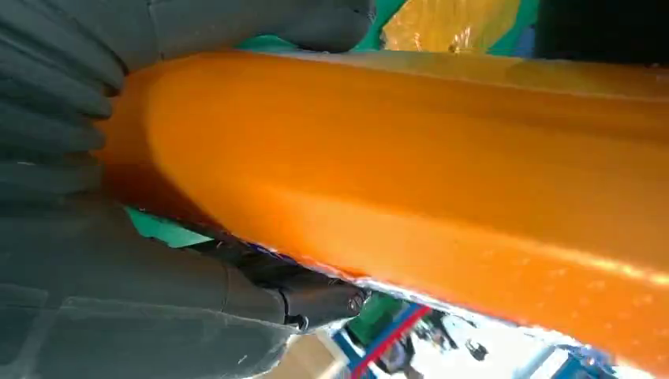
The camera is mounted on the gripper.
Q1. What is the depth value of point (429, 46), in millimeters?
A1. 381 millimeters

